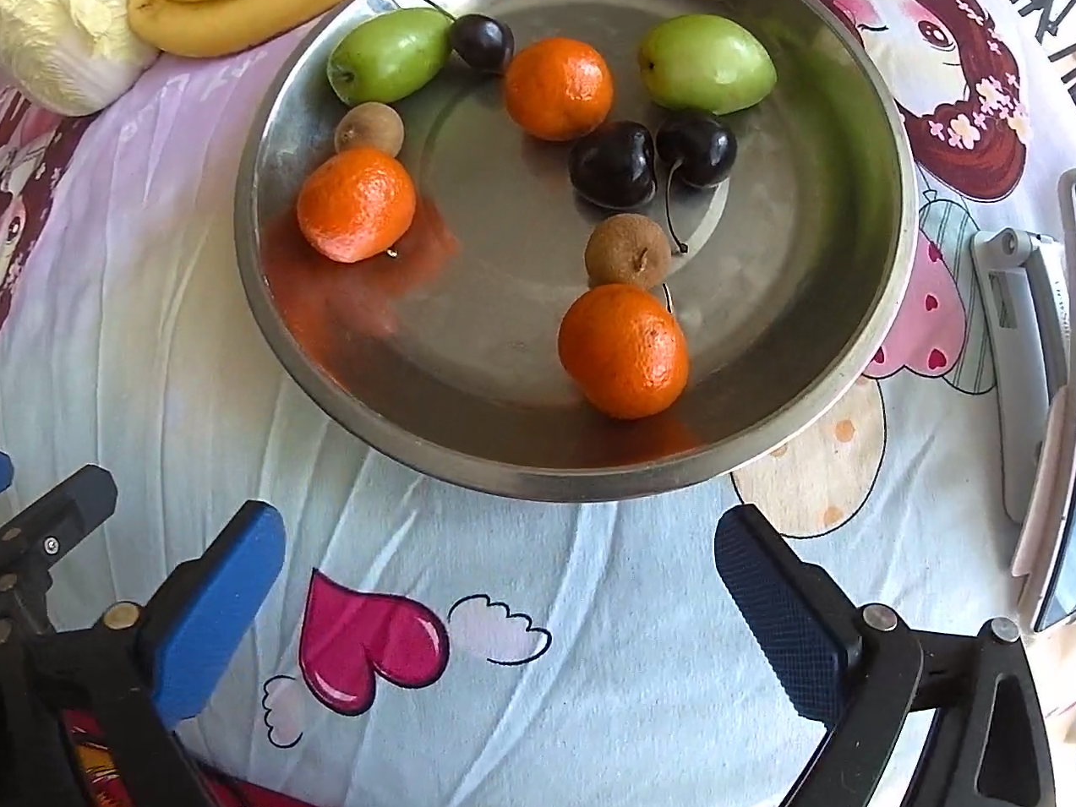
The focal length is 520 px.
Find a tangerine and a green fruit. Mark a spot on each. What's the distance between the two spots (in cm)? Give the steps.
Tangerine: at (624, 350), depth ≈ 12.2 cm
Green fruit: at (699, 60), depth ≈ 13.5 cm
Offset across the image ≈ 9.6 cm
Depth offset = 13.5 − 12.2 = 1.3 cm
Total distance = √(offset across the image² + depth offset²) = √(9.6² + 1.3²) = 9.7 cm
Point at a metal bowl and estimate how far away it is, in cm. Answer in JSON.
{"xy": [427, 350], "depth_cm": 15.4}
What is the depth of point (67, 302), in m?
0.203
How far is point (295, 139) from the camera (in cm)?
17.1
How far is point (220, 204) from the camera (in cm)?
18.4
